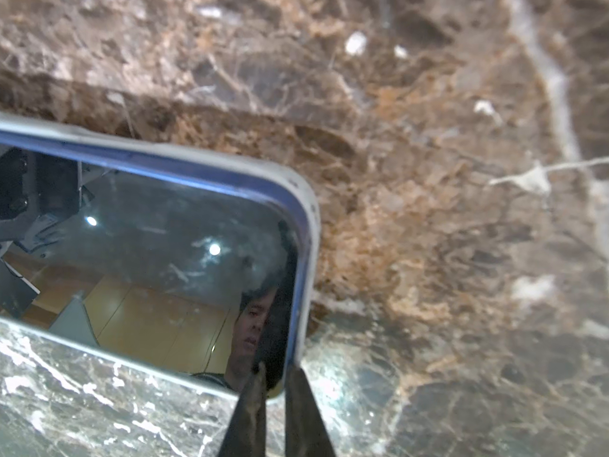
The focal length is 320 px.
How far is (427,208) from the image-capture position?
0.08 metres

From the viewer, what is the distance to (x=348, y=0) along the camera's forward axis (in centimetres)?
6.1

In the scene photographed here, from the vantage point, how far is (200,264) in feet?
0.31

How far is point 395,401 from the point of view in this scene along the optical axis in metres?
0.11

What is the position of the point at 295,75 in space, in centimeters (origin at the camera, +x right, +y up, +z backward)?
(-0.2, 3.2, -6.9)

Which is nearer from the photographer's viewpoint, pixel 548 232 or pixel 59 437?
pixel 548 232

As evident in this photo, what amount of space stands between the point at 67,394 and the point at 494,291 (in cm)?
17.7

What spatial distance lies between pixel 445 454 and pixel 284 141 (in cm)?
10.9

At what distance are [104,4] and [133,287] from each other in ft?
0.25

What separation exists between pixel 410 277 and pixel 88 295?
10.4 cm

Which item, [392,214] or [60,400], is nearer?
[392,214]

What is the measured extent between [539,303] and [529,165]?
34mm

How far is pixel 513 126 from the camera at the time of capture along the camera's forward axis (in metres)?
0.07

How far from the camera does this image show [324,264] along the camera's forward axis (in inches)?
3.51

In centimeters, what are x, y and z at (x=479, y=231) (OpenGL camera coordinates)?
(4.0, 0.0, -7.8)

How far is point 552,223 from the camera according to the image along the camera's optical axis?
0.07 meters

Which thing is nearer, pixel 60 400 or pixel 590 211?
pixel 590 211

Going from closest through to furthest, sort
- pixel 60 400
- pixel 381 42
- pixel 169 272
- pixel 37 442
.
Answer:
pixel 381 42, pixel 169 272, pixel 60 400, pixel 37 442

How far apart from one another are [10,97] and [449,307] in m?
0.13

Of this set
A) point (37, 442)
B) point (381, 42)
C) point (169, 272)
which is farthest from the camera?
point (37, 442)

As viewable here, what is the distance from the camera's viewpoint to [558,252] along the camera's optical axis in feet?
0.26

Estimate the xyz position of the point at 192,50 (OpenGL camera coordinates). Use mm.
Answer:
(-26, 39, -69)

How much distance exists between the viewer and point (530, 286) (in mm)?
83
